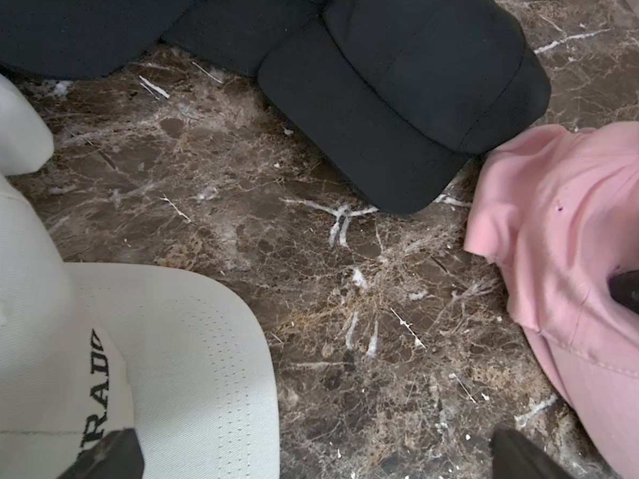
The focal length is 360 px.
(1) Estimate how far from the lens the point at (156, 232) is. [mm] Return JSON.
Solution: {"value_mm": 233}
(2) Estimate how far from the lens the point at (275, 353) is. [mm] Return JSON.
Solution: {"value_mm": 227}
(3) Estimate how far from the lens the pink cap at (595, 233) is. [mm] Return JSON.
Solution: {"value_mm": 245}
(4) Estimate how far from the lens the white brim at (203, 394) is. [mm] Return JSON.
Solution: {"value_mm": 196}
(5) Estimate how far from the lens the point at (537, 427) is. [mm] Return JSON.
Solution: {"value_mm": 257}
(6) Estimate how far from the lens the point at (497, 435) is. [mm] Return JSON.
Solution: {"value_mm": 93}
